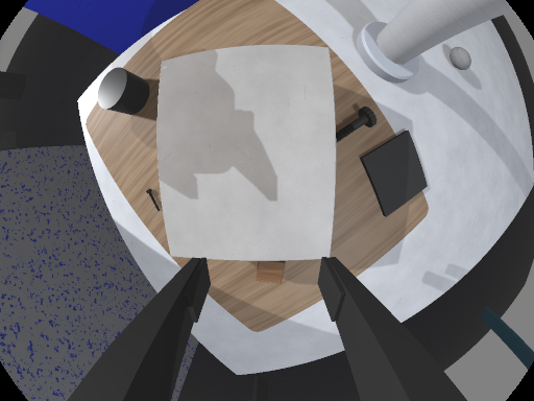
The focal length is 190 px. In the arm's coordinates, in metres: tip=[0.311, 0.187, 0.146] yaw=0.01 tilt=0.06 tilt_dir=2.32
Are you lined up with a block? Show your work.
Block: pixel (270, 272)
Going straight down, the gripper lands at: (267, 224)
Gap right in the image ≈ 0.002 m
Gap up in the image ≈ -0.070 m
Image right, in the arm's axes = (cos(yaw), sin(yaw)) = (cos(0.01), sin(0.01)) = (1.000, 0.010)
Image up, in the arm's axes = (-sin(yaw), cos(yaw)) = (-0.010, 1.000)
Move = gap right * image right + gap up * image up = 0.002 * (1.000, 0.010) + (-0.070) * (-0.010, 1.000) = (0.003, -0.070) m
Target = tip + move = (0.311, 0.187) + (0.003, -0.070) = (0.314, 0.117) m
Length of the move = sqrt(0.003^2 + (-0.070)^2) = 0.070 m
Lined up (within 0.02 m)? 0.070 >= 0.02, so no
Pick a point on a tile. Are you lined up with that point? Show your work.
Tile: pixel (394, 172)
Going straight down, the gripper lands at: (267, 224)
Gap right in the image ≈ 0.152 m
Gap up in the image ≈ 0.041 m
Image right, in the arm's axes = (cos(yaw), sin(yaw)) = (cos(0.01), sin(0.01)) = (1.000, 0.010)
Image up, in the arm's axes = (-sin(yaw), cos(yaw)) = (-0.010, 1.000)
Move = gap right * image right + gap up * image up = 0.152 * (1.000, 0.010) + 0.041 * (-0.010, 1.000) = (0.152, 0.043) m
Target = tip + move = (0.311, 0.187) + (0.152, 0.043) = (0.463, 0.230) m
Length of the move = sqrt(0.152^2 + 0.043^2) = 0.158 m
Lined up (within 0.02 m)? 0.158 >= 0.02, so no
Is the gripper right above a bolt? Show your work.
Bolt: pixel (364, 118)
Going straight down, the gripper lands at: (267, 224)
Gap right in the image ≈ 0.102 m
Gap up in the image ≈ 0.099 m
Image right, in the arm's axes = (cos(yaw), sin(yaw)) = (cos(0.01), sin(0.01)) = (1.000, 0.010)
Image up, in the arm's axes = (-sin(yaw), cos(yaw)) = (-0.010, 1.000)
Move = gap right * image right + gap up * image up = 0.102 * (1.000, 0.010) + 0.099 * (-0.010, 1.000) = (0.101, 0.100) m
Target = tip + move = (0.311, 0.187) + (0.101, 0.100) = (0.412, 0.287) m
Length of the move = sqrt(0.101^2 + 0.100^2) = 0.142 m
Lined up (within 0.02 m)? 0.142 >= 0.02, so no
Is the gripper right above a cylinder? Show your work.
Cylinder: pixel (123, 92)
Going straight down, the gripper lands at: (267, 224)
Gap right in the image ≈ -0.157 m
Gap up in the image ≈ 0.133 m
Image right, in the arm's axes = (cos(yaw), sin(yaw)) = (cos(0.01), sin(0.01)) = (1.000, 0.010)
Image up, in the arm's axes = (-sin(yaw), cos(yaw)) = (-0.010, 1.000)
Move = gap right * image right + gap up * image up = -0.157 * (1.000, 0.010) + 0.133 * (-0.010, 1.000) = (-0.158, 0.131) m
Target = tip + move = (0.311, 0.187) + (-0.158, 0.131) = (0.153, 0.318) m
Length of the move = sqrt((-0.158)^2 + 0.131^2) = 0.205 m
Lined up (within 0.02 m)? 0.205 >= 0.02, so no
